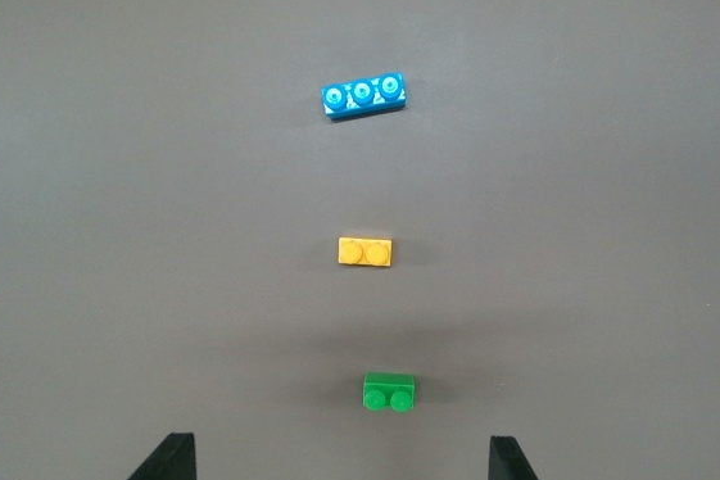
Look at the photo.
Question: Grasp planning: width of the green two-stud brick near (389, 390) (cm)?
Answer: about 4.3 centimeters

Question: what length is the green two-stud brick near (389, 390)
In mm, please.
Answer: about 64 millimeters

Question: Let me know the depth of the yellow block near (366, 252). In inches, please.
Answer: about 23.4 inches

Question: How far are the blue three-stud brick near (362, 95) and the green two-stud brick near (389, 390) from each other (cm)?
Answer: about 35.5 centimeters

